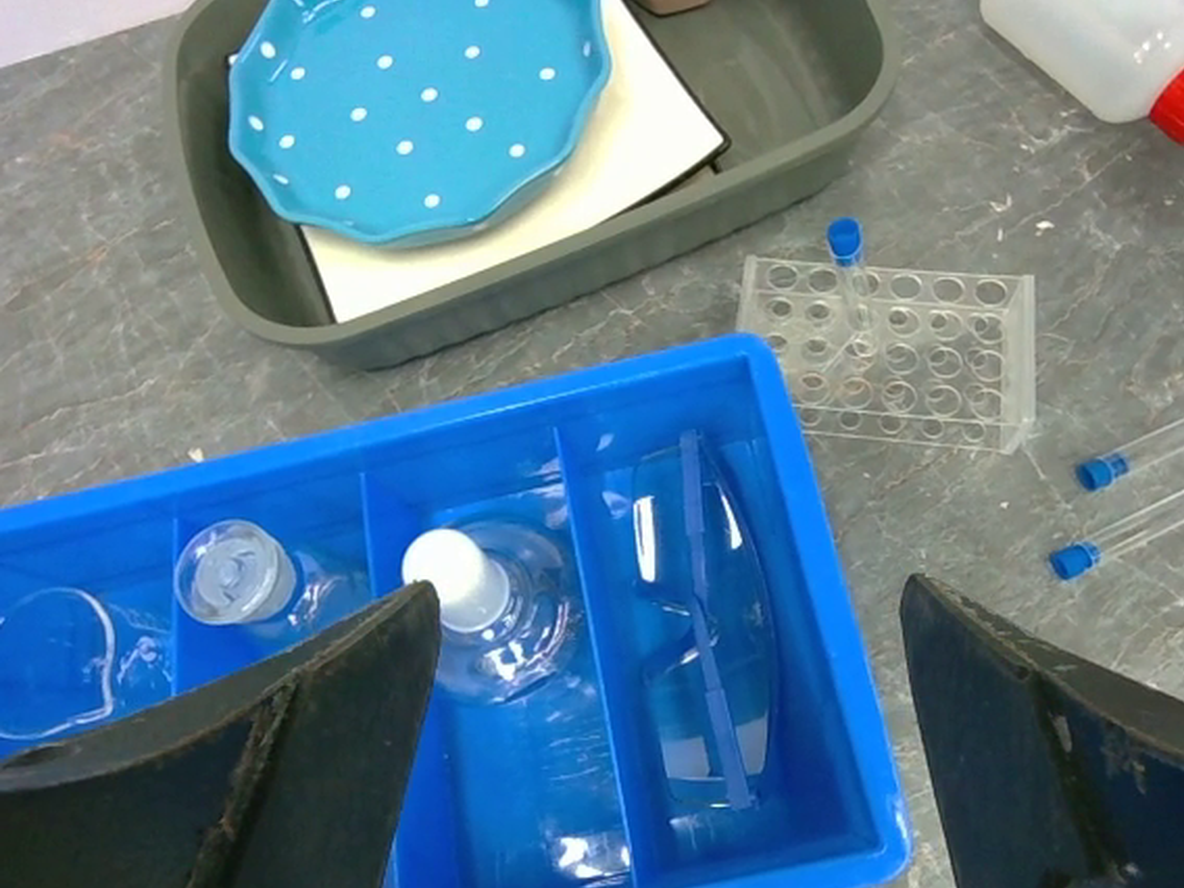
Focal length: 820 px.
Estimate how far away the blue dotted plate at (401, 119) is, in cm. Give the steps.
Actual span: about 18.2 cm
Opposite edges: (230, 120), (584, 120)
Span in pixels = 584 - 230 = 354 px
Depth = focal length * actual span / span in pixels = 820 * 18.2 / 354 = 42.2 cm
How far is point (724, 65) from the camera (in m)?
0.465
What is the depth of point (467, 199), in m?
0.395
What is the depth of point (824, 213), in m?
0.432
